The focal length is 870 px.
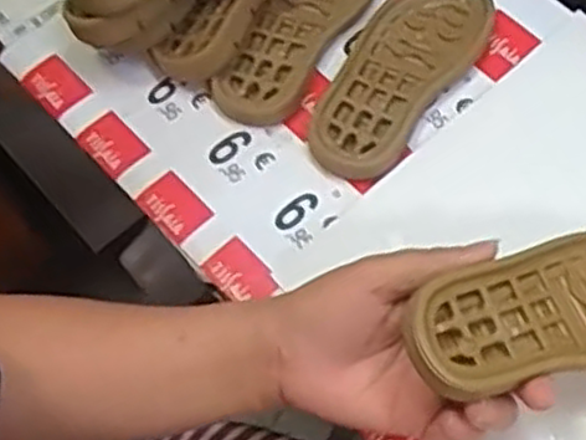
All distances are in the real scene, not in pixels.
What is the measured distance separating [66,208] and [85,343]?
75.1cm

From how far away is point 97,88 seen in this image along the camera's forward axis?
0.54 metres

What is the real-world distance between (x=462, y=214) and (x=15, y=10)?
1.034 ft

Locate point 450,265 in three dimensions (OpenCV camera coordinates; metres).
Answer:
(0.070, 0.020, 0.383)

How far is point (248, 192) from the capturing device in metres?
0.49

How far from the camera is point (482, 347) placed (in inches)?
14.44

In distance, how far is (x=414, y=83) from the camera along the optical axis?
50.0 centimetres

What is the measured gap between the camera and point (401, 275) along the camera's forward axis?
389 millimetres

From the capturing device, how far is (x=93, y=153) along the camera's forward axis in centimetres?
51.1

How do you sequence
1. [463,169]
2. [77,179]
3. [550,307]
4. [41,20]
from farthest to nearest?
1. [77,179]
2. [41,20]
3. [463,169]
4. [550,307]

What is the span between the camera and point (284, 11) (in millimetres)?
533

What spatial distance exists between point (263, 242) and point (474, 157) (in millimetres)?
128

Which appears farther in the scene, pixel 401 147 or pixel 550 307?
pixel 401 147

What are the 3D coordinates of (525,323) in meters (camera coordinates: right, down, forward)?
(0.102, 0.046, 0.378)

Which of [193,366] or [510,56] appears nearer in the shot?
[193,366]

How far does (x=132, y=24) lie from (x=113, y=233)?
2.459 feet

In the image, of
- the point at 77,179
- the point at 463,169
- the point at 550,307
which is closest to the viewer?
the point at 550,307

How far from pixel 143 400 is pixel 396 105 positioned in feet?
0.70

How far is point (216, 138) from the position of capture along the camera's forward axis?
1.663ft

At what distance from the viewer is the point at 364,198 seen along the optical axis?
477 millimetres

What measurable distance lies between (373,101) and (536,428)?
20.1 centimetres

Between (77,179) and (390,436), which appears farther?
(77,179)

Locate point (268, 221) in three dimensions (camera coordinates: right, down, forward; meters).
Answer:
(-0.013, 0.001, 0.479)
